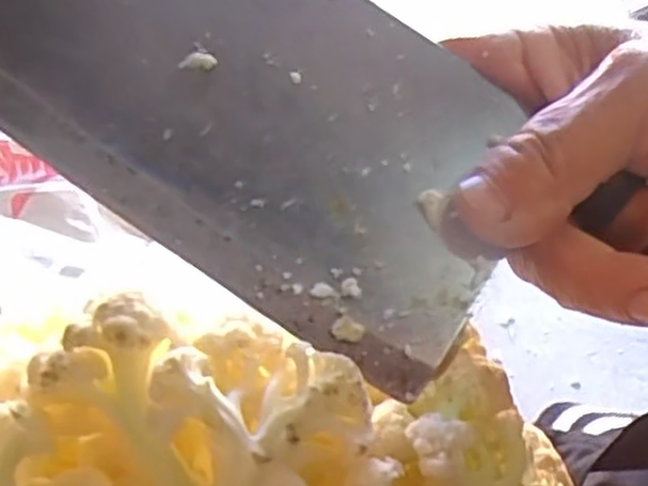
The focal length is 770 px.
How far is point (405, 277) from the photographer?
167 millimetres

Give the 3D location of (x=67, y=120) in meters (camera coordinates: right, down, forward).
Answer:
(-0.054, -0.027, 0.172)

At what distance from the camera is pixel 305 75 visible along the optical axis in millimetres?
186

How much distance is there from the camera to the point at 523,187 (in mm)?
164

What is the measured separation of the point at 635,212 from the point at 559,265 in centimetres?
2.5

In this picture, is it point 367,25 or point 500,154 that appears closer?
point 500,154

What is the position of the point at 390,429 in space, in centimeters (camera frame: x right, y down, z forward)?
(1.4, 3.7, 15.5)

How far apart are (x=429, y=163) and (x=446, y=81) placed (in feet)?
0.084

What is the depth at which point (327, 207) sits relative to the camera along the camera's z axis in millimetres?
171

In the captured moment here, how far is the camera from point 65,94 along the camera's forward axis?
17.4 cm

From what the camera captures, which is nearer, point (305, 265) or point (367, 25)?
point (305, 265)

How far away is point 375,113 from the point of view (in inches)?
7.24

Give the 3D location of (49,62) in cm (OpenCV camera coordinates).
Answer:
(-5.9, -4.0, 17.6)

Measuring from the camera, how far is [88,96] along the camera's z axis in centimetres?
17.4

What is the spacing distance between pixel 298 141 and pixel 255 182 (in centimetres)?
1.5

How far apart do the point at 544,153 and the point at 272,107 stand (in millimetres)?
63

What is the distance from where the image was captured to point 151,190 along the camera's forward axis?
0.551 feet

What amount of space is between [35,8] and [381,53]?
0.262 feet

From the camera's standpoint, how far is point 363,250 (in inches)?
6.63
